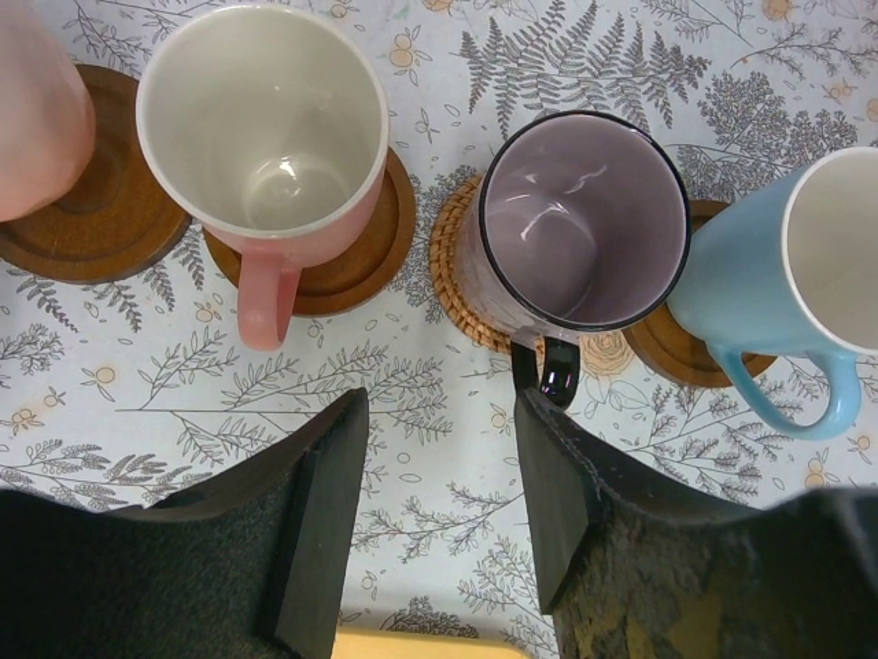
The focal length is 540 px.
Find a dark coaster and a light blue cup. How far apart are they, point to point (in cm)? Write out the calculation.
Dark coaster: at (117, 223), depth ≈ 26.4 cm
Light blue cup: at (778, 280), depth ≈ 20.6 cm
Difference in the image plane ≈ 29.4 cm
Depth difference = 26.4 - 20.6 = 5.8 cm
Straight-line distance = √(difference in the image plane² + depth difference²) = √(29.4² + 5.8²) = 30.0 cm
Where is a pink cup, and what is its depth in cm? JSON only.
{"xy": [264, 124], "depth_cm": 24.0}
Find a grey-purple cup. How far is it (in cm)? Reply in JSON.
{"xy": [574, 239], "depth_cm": 29.4}
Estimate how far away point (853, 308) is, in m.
0.241
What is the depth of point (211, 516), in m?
0.061
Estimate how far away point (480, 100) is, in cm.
30.6
